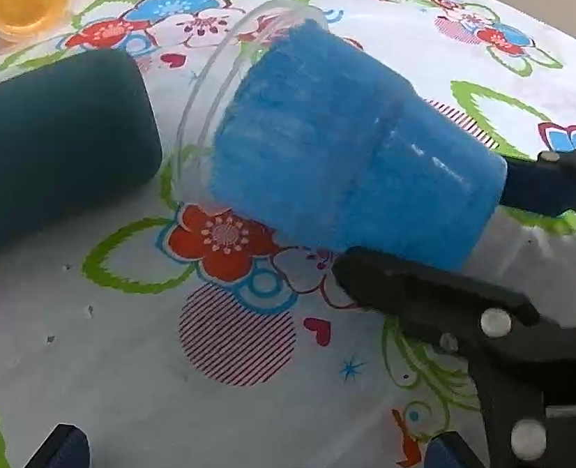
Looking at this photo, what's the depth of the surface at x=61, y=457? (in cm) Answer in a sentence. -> The camera sees the surface at x=61, y=457 at a depth of 8.3 centimetres.
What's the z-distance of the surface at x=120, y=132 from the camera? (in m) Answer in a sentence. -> The estimated depth of the surface at x=120, y=132 from the camera is 0.133 metres.
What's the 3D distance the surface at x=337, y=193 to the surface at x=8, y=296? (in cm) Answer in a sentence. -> In the real scene, the surface at x=337, y=193 and the surface at x=8, y=296 are separated by 12.5 centimetres, point to point.
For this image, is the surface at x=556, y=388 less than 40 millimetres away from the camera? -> Nope
